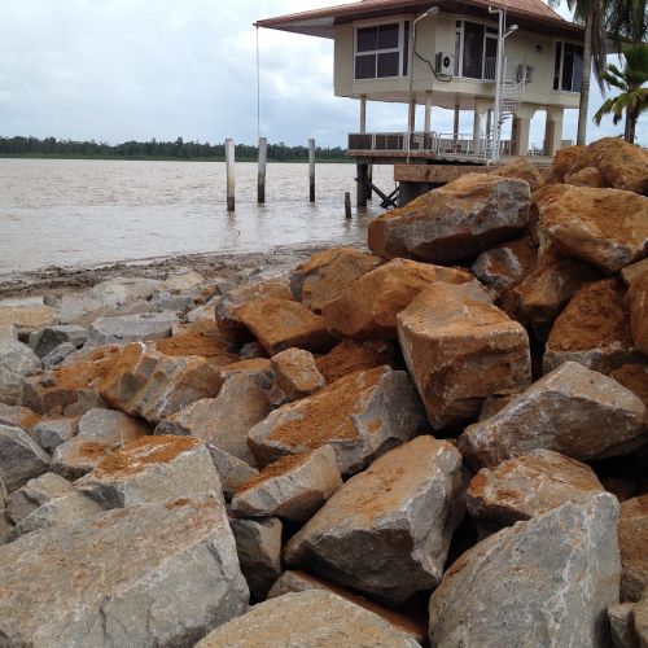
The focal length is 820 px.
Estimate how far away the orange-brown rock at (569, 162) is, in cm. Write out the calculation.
Edge pixels: (573, 145), (556, 182)
Physical size ≈ 37.1 cm
Size in the image = √((573 - 556)² + (182 - 145)²) = 41 px
Distance = focal length · physical size / size in the image = 820 · 37.1 / 41 = 742.0 cm
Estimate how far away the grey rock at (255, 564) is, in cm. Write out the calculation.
Edge pixels: (255, 520), (255, 601)
Physical size ≈ 36.0 cm
Size in the image = 601 - 520 = 81 px
Distance = focal length · physical size / size in the image = 820 · 36.0 / 81 = 364.4 cm
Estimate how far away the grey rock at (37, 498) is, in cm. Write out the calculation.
Edge pixels: (6, 515), (67, 479)
Physical size ≈ 36.2 cm
Size in the image = √((67 - 6)² + (515 - 479)²) = 71 px
Distance = focal length · physical size / size in the image = 820 · 36.2 / 71 = 418.1 cm
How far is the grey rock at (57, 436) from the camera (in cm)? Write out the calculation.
Edge pixels: (30, 434), (77, 434)
Physical size ≈ 30.6 cm
Size in the image = 77 - 30 = 47 px
Distance = focal length · physical size / size in the image = 820 · 30.6 / 47 = 533.9 cm
